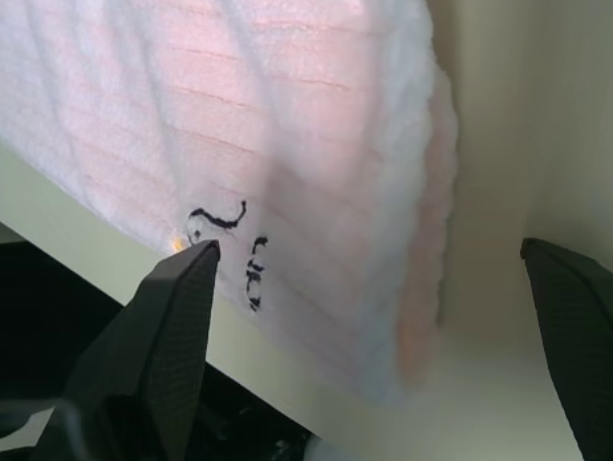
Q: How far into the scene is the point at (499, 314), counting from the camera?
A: 5.4 inches
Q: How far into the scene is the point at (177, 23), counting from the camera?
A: 6.3 inches
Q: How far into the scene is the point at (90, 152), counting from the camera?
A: 8.6 inches
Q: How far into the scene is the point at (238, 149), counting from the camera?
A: 6.3 inches
